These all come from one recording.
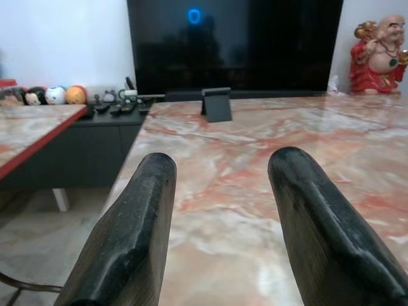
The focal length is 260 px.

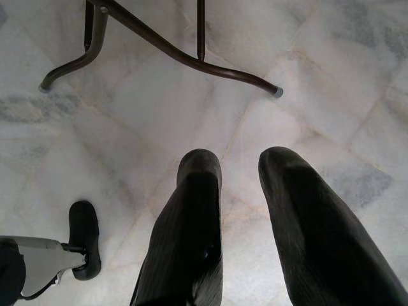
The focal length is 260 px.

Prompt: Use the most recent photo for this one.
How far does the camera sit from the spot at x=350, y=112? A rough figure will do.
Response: approx. 668 millimeters

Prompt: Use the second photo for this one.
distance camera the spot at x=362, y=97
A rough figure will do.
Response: approx. 669 millimeters

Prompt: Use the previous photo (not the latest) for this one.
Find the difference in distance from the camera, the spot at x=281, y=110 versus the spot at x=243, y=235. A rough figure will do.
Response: approx. 454 millimeters

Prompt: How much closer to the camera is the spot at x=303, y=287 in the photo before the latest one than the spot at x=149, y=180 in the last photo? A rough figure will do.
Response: 594 millimeters

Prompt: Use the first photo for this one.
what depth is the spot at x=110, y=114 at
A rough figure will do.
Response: approx. 1247 millimeters

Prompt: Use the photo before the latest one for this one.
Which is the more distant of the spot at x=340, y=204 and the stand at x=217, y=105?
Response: the stand at x=217, y=105

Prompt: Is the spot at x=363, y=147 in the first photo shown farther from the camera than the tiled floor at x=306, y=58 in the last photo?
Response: no

